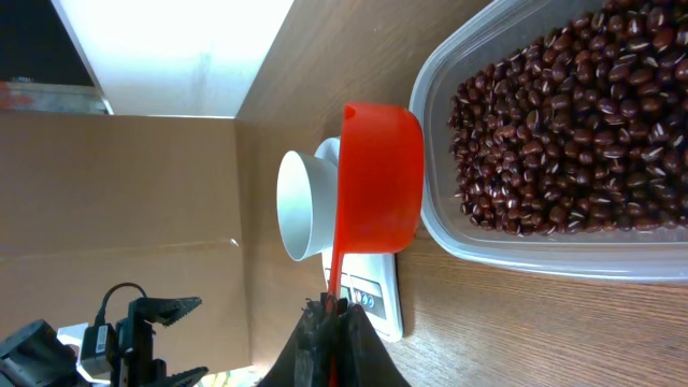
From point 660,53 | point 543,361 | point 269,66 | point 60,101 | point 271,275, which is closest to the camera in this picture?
point 660,53

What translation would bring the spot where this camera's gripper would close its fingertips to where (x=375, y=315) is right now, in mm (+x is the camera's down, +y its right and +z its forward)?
(95, 37, 275)

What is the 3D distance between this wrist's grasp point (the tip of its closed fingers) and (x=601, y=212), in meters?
0.12

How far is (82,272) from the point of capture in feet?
3.15

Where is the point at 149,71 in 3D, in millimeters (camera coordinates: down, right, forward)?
(-285, -447, 811)

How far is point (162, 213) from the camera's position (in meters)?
1.06

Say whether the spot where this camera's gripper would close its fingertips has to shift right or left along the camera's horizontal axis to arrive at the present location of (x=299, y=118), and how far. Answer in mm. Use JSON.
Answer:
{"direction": "left", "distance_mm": 72}

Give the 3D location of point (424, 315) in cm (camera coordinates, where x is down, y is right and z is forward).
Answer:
(11.4, 7.7, 32.3)

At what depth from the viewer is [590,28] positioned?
0.14 metres

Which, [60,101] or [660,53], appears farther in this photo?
[60,101]

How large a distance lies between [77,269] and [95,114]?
1.478 ft

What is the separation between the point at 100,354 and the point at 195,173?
2.651ft

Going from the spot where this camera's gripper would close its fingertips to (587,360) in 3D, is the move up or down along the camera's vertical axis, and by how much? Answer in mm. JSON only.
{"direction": "down", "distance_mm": 60}

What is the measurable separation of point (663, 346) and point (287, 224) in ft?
1.14

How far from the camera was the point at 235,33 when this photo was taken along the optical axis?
694 millimetres

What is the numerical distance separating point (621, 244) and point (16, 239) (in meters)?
1.25

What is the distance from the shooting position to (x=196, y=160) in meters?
1.12

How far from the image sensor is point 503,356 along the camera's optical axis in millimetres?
245

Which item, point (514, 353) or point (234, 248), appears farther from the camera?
point (234, 248)

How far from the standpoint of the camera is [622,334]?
0.18m

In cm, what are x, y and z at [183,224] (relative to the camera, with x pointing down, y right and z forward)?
(9.6, -48.9, 108.0)

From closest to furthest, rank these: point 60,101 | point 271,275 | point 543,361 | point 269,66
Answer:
point 543,361 → point 269,66 → point 271,275 → point 60,101

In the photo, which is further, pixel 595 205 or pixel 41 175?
pixel 41 175

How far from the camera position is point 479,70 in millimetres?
192

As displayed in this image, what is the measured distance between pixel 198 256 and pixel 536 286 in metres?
1.04

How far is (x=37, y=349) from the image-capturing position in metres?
0.40

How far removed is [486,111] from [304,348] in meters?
0.17
